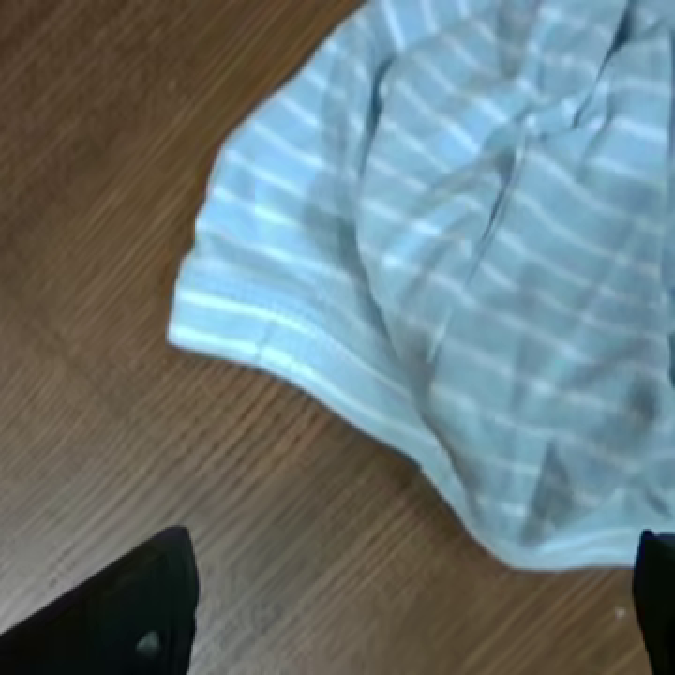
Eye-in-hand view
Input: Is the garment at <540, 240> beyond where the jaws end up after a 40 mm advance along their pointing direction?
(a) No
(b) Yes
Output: (b)
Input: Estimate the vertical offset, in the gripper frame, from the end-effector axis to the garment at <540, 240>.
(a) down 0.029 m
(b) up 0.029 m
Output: (b)
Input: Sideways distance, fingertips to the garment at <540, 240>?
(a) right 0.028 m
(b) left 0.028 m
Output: (a)
